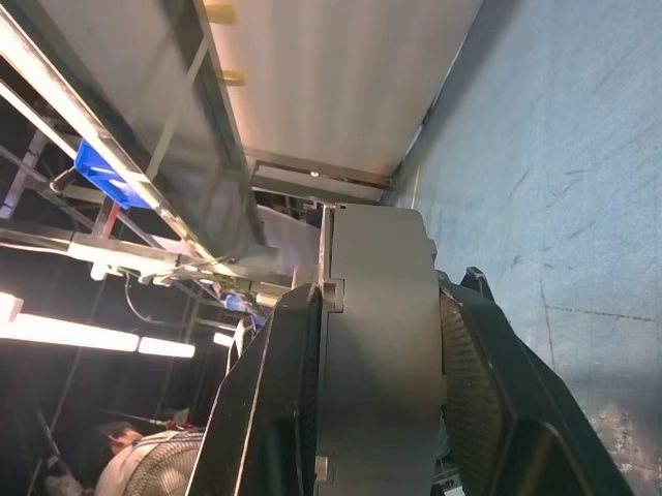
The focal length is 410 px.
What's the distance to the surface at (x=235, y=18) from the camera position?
691 mm
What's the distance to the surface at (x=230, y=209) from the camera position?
1079 mm
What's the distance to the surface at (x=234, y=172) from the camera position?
1039 mm
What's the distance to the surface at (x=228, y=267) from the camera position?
1046 mm
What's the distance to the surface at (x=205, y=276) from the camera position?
1057 mm
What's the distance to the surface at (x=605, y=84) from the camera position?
239 mm
